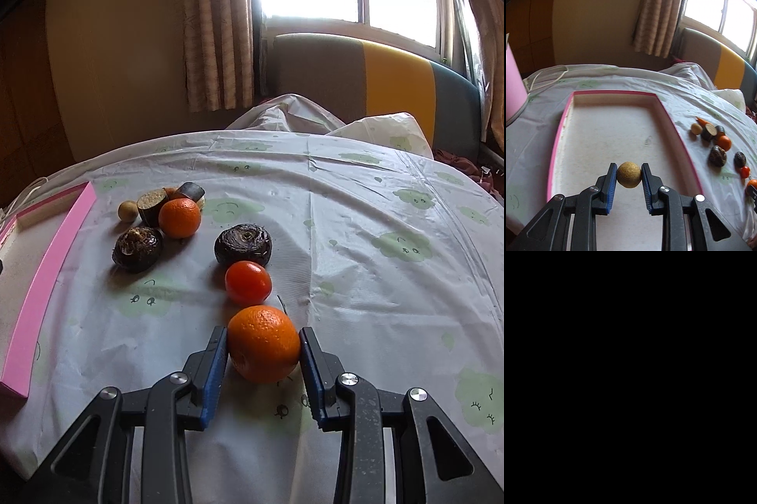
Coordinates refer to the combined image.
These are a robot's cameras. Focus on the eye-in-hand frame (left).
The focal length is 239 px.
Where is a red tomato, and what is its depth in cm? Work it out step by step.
Location: (248, 282)
Edge pixels: (225, 287), (270, 278)
Apparent size = √((270 − 225)² + (287 − 278)²) = 46 px
True size ≈ 2.9 cm
Depth = focal length × true size / apparent size = 239 × 2.9 / 46 = 15.1 cm
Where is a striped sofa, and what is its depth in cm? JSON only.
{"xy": [380, 90], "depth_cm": 71.0}
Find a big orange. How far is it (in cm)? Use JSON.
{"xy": [263, 343], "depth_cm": 10.4}
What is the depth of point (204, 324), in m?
0.149
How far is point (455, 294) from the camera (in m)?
0.154
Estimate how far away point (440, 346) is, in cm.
12.7
